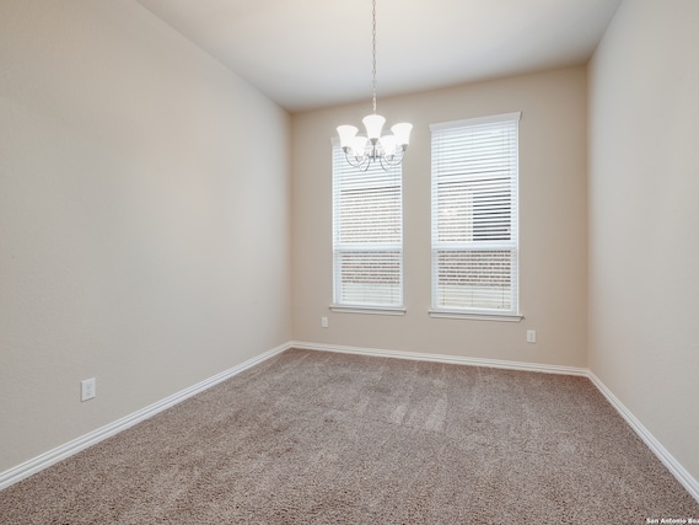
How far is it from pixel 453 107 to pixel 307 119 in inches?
68.4

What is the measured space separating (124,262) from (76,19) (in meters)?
1.48

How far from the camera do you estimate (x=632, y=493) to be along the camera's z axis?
1544mm

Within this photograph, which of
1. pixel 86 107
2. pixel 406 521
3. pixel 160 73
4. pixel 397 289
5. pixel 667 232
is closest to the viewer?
pixel 406 521

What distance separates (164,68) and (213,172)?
83 centimetres

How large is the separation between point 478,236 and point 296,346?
2.51 m

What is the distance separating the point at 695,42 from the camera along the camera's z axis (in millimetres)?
1514

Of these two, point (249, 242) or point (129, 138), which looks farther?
point (249, 242)

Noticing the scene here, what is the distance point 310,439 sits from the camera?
2.10 m

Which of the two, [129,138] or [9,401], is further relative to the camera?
[129,138]

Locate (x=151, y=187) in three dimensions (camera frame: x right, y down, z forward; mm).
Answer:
(-1445, -548, 2477)

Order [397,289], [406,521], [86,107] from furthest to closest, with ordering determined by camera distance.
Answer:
[397,289] → [86,107] → [406,521]

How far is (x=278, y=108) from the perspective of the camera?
3.94m

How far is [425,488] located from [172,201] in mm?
2584

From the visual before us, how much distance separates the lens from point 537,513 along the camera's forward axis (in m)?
1.44

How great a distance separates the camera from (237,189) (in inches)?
131

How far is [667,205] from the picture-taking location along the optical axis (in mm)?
1736

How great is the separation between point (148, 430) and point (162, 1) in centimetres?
293

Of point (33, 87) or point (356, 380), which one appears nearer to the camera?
point (33, 87)

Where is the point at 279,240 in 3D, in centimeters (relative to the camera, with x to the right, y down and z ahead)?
(-83, -26, 399)

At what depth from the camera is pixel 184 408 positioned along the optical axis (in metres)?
2.56

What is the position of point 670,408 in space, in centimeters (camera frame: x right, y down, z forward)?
(171, 78, 172)

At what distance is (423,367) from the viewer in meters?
3.42
